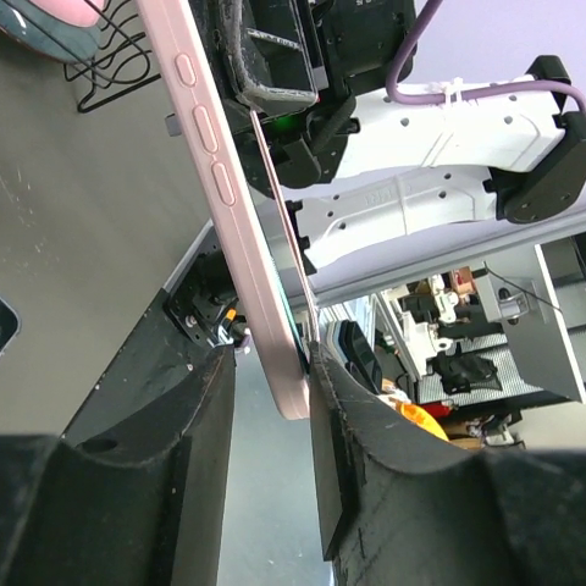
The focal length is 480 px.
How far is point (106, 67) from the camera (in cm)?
52.1
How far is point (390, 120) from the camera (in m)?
0.350
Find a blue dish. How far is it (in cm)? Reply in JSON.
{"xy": [20, 18], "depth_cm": 38.9}
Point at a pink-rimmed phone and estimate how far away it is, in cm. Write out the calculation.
Pixel: (169, 23)
Endpoints: (211, 212), (250, 199)
Apparent span = √((250 − 211)² + (212 − 199)²) = 41 px
Real span ≈ 1.1 cm
Depth = focal length × real span / apparent span = 480 × 1.1 / 41 = 12.9 cm
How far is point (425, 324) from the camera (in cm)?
152.1
